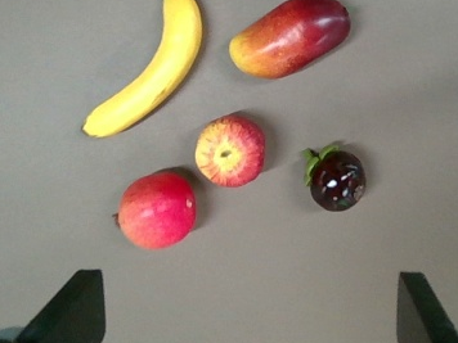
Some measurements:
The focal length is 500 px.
Query: Is the small dark fruit @ (336, 180) too wide to fit between gripper fingers that open to 8.5 centimetres?
Result: No
Query: Relative to the apple @ (230, 145), is the banana @ (144, 94) on the left or the right in the image?
Result: left
Query: Compared to the plain pink-red round fruit @ (156, 212), does the apple @ (230, 145) lie to the left or the right in this wrist-camera image?
Result: right
